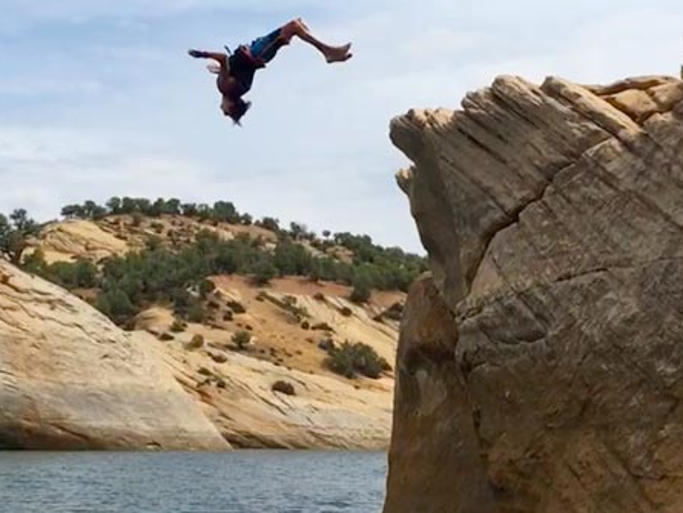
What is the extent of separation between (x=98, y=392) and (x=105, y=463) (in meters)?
9.60

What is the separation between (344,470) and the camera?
4548 cm

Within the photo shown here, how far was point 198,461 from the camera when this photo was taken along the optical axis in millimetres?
47394

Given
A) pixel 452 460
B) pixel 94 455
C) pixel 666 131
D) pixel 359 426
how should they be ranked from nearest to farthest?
1. pixel 666 131
2. pixel 452 460
3. pixel 94 455
4. pixel 359 426

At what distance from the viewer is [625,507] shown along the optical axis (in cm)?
1347

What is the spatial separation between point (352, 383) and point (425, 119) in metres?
54.5

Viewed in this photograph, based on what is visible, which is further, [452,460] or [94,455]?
[94,455]

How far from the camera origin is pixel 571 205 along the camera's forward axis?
47.8 ft

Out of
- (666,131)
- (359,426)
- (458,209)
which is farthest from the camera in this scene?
(359,426)

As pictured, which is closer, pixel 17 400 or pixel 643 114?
pixel 643 114

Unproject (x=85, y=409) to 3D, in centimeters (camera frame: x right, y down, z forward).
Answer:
(-1032, 616, 5217)

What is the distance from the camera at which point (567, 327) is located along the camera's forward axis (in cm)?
1406

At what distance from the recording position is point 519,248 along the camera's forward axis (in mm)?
15157

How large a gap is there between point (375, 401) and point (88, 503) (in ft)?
133

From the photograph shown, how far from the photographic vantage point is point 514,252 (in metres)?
15.2

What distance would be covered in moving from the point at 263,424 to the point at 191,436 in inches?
236

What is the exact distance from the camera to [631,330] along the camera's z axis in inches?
523

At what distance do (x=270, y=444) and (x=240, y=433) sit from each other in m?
1.65

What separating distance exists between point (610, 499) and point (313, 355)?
6540cm

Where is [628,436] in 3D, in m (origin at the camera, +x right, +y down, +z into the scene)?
(2.88, 1.82, 13.40)

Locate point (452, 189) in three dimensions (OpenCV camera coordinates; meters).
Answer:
(1.42, -0.86, 17.04)

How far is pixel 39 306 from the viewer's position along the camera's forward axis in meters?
53.5

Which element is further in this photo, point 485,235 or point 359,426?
point 359,426
